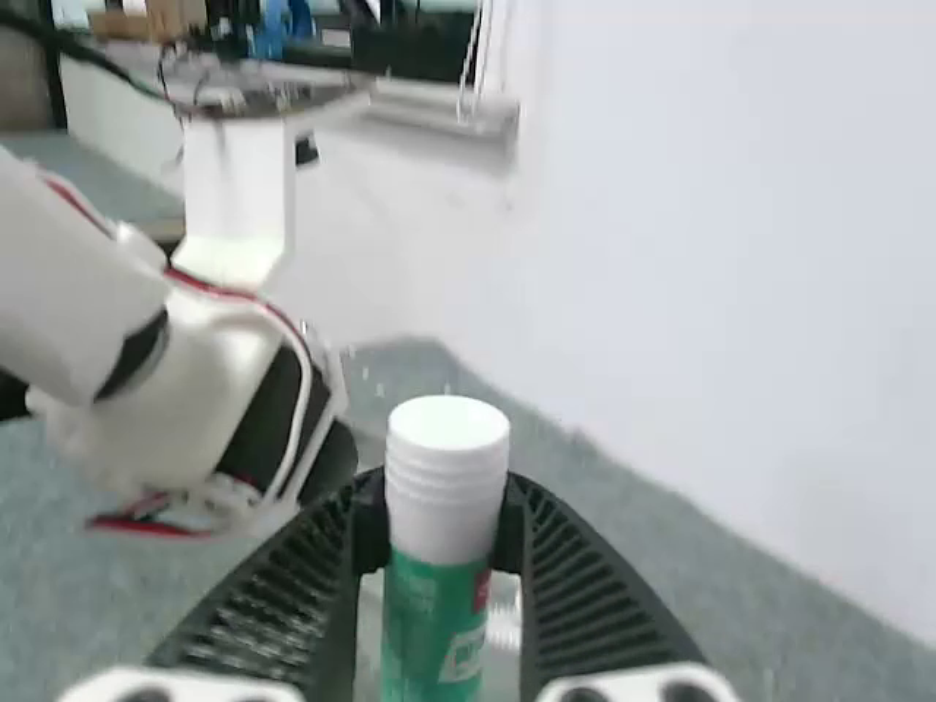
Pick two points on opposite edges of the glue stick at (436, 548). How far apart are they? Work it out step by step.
Actual span ≈ 1.8 cm
Edge pixels: (391, 547), (492, 550)
Span in the image = √((492 − 391)² + (550 − 547)²) = 101 px
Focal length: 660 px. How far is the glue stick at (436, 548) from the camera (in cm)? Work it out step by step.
Depth = focal length × actual span / span in the image = 660 × 1.8 / 101 = 11.8 cm
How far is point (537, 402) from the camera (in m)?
0.648
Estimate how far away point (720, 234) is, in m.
0.490
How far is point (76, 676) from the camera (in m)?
0.345
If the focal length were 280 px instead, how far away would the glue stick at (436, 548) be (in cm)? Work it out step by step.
Depth = focal length × actual span / span in the image = 280 × 1.8 / 101 = 5.0 cm
